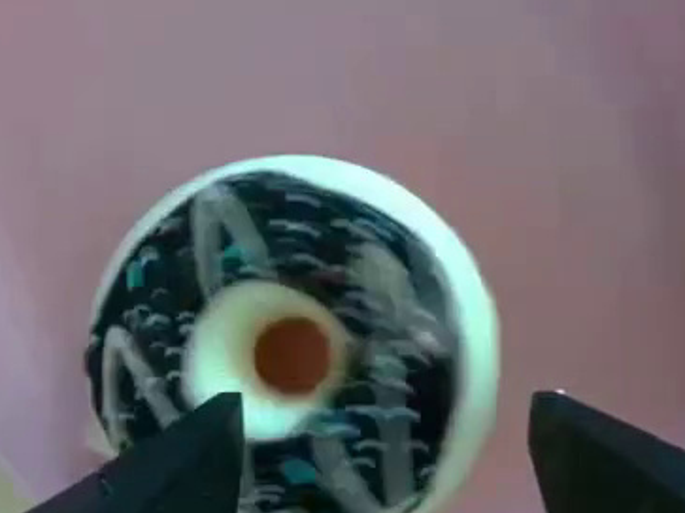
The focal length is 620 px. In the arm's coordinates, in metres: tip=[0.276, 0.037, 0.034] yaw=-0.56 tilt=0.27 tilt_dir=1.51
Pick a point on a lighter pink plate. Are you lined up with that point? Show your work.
Lighter pink plate: pixel (629, 127)
Where the gripper would land: (403, 429)
Error right in the picture ≈ 0.047 m
Error up in the picture ≈ 0.059 m
Picture right, in the arm's axes = (cos(yaw), sin(yaw)) = (cos(-0.56), sin(-0.56)) = (0.847, -0.531)
Picture up, in the arm's axes = (-sin(yaw), cos(yaw)) = (0.531, 0.847)
Move = error right × picture right + error up × picture up = 0.047 × (0.847, -0.531) + 0.059 × (0.531, 0.847) = (0.071, 0.025) m
Target = tip + move = (0.276, 0.037) + (0.071, 0.025) = (0.347, 0.062) m
Length of the move = √(0.071² + 0.025²) = 0.075 m
Lined up (within 0.02 m)? 0.075 ≥ 0.02, so no
